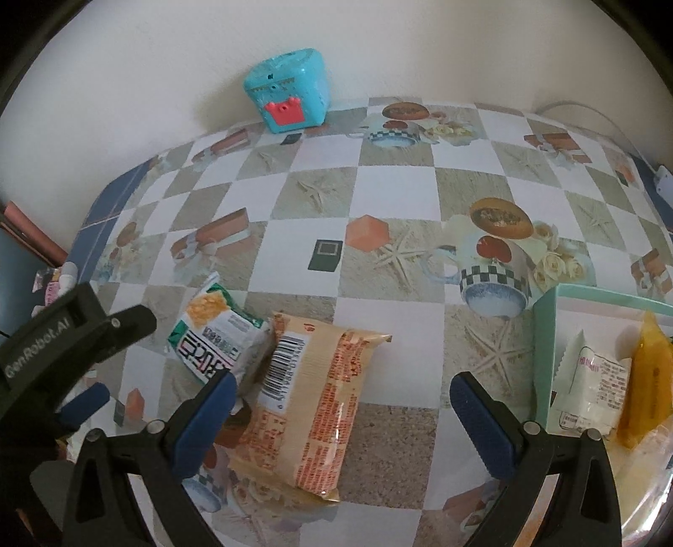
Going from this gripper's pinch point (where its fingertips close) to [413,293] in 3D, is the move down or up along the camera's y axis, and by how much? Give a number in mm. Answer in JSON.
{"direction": "up", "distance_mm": 38}

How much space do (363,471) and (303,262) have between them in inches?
5.45

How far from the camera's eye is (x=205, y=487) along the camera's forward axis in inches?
4.92

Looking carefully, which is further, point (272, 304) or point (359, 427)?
point (272, 304)

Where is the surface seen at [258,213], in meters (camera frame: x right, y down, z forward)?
(-0.071, -0.071, 0.207)

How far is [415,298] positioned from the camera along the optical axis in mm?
152

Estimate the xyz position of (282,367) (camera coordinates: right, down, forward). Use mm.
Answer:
(-27, 33, 115)

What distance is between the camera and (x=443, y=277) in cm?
15.3

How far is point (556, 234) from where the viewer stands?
0.147 metres

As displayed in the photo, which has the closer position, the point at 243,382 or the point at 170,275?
the point at 243,382

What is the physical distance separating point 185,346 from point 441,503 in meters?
0.176

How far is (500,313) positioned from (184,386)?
0.726 ft

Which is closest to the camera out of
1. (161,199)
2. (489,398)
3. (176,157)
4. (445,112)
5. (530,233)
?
(489,398)

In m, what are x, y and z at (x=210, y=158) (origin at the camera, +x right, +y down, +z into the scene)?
(-0.172, -0.182, 0.275)

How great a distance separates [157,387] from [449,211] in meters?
0.266

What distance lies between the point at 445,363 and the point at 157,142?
0.548 metres

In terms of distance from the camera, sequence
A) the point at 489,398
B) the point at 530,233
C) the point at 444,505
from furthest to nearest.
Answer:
the point at 530,233 > the point at 444,505 > the point at 489,398

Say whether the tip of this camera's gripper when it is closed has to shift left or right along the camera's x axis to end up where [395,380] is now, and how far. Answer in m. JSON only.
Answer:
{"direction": "right", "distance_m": 0.029}

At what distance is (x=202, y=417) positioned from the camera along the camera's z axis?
0.073 meters

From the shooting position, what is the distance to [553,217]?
0.499 feet

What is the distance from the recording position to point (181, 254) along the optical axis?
0.690 feet

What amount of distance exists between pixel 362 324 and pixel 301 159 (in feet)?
0.577

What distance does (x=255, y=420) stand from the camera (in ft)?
0.365

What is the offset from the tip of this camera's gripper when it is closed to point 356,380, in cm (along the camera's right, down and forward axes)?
(0.6, 0.4, -1.0)

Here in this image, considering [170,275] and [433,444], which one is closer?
[433,444]

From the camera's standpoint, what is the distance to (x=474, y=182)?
0.585 ft

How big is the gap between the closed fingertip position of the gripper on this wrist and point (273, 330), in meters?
0.047
